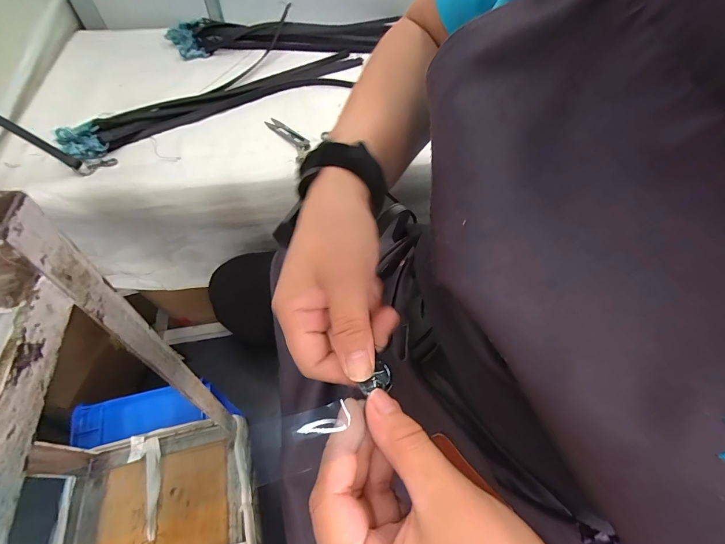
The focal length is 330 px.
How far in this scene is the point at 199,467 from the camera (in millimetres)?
518

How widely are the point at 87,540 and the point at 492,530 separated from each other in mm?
614

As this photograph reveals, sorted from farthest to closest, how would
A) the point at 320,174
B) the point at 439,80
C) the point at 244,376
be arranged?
the point at 244,376, the point at 320,174, the point at 439,80

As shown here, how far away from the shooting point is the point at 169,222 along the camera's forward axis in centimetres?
50.1

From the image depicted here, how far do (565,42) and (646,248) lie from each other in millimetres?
97

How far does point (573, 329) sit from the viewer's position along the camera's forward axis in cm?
11.6

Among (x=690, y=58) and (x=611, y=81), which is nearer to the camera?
(x=690, y=58)

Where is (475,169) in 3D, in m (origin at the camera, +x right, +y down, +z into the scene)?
(0.051, -0.047, 0.151)

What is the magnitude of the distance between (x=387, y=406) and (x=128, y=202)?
48.1 centimetres

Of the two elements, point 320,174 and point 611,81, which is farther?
point 320,174

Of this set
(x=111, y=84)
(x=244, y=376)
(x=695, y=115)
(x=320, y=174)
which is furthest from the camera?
(x=244, y=376)

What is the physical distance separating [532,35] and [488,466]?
27.2 cm

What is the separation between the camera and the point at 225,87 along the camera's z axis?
0.601m

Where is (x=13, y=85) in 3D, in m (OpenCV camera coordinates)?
(-0.920, -0.491, 0.868)

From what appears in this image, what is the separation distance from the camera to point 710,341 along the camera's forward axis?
9.8 centimetres

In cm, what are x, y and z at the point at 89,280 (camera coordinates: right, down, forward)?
(-14.7, 0.4, 17.8)

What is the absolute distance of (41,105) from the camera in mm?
584

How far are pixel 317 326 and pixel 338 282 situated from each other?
0.033m

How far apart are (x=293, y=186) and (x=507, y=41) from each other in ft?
1.212

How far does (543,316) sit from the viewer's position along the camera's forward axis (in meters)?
0.122

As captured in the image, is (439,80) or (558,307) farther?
(439,80)

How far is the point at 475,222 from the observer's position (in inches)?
5.74

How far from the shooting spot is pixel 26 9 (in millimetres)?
708
